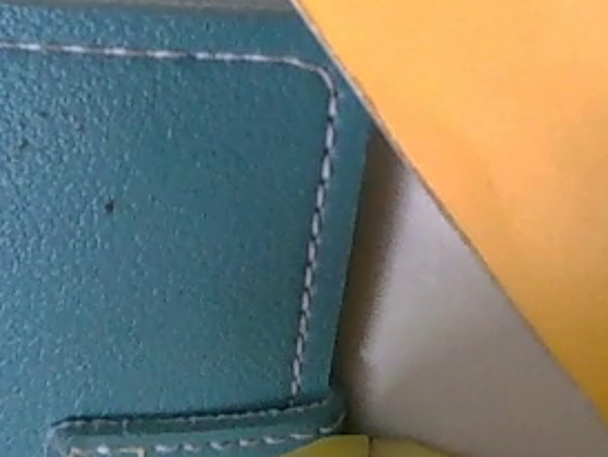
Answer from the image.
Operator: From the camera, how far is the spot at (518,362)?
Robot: 7.2 centimetres
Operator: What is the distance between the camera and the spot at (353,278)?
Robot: 8.4 centimetres
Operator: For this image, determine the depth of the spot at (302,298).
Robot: 8.1 centimetres
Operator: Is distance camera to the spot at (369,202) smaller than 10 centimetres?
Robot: Yep
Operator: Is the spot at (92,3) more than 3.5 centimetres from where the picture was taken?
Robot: Yep
